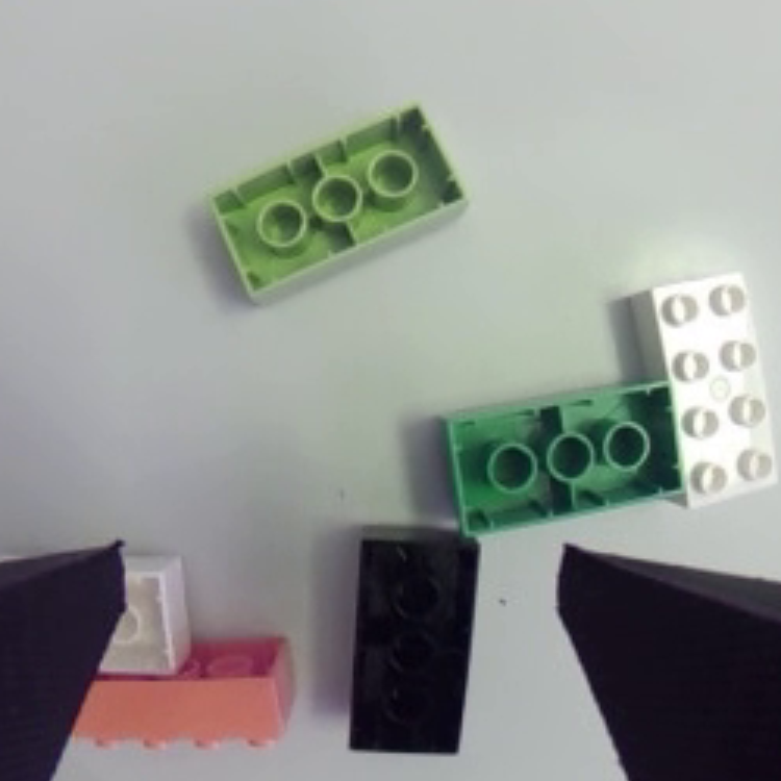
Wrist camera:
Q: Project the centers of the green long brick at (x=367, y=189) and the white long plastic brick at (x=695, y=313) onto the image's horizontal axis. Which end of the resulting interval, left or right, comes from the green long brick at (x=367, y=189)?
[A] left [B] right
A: A
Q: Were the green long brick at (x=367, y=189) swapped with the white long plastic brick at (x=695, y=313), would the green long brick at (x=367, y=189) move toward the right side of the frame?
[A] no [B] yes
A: B
